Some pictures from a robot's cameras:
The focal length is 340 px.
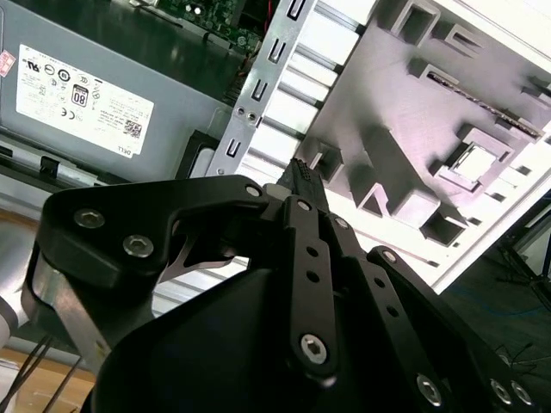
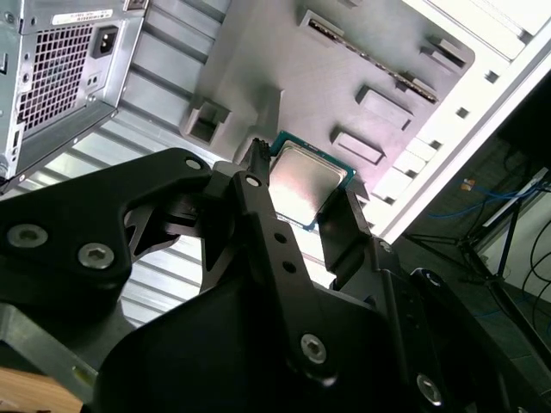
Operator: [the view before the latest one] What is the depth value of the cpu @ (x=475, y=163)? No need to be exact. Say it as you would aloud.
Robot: three hundred sixty-five millimetres
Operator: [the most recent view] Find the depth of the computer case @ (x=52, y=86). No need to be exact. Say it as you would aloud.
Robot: two hundred thirty-eight millimetres
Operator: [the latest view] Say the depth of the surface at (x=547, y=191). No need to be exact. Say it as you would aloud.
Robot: one thousand ninety-one millimetres
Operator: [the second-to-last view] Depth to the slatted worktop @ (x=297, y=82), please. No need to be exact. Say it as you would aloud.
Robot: three hundred forty-six millimetres
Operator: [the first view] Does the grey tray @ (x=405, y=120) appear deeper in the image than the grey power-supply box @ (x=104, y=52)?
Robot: yep
